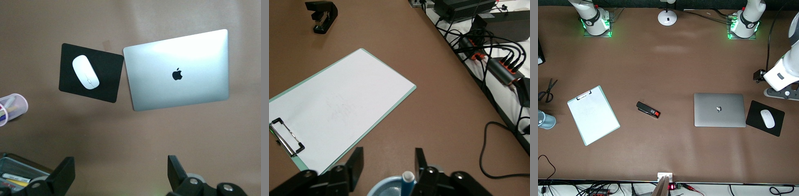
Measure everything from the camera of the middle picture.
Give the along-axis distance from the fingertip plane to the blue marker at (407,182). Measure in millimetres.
Approx. 17 millimeters.
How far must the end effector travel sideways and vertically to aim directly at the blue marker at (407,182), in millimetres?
Right 19 millimeters, down 41 millimeters.
